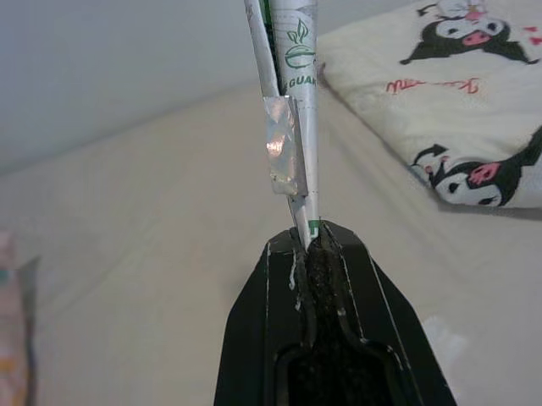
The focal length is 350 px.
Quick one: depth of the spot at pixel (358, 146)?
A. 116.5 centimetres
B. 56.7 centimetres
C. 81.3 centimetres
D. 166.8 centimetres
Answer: B. 56.7 centimetres
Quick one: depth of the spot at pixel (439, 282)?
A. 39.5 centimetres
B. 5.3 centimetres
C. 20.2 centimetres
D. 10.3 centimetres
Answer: A. 39.5 centimetres
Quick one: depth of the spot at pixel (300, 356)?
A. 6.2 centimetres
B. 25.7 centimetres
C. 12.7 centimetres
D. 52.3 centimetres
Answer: A. 6.2 centimetres
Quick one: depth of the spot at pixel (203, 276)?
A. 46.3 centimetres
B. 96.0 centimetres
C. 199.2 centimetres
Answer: A. 46.3 centimetres
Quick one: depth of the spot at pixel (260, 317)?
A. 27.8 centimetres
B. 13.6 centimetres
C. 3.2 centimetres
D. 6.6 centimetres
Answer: D. 6.6 centimetres
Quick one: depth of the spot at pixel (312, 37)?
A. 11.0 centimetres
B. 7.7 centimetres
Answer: A. 11.0 centimetres
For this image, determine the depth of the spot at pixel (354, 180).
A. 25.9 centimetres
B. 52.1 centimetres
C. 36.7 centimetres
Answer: B. 52.1 centimetres
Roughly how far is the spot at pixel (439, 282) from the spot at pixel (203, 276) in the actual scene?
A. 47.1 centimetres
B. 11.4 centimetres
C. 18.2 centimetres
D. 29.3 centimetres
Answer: D. 29.3 centimetres
